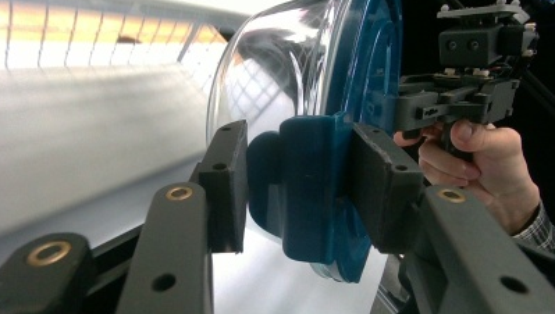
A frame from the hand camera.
point x=459, y=146 vs point x=67, y=74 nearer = point x=459, y=146
point x=82, y=228 range from camera = 25 cm
measured depth of point x=461, y=122 = 24 cm
point x=355, y=293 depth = 40 cm
closer to viewer point x=266, y=89 vs point x=194, y=39 = point x=266, y=89
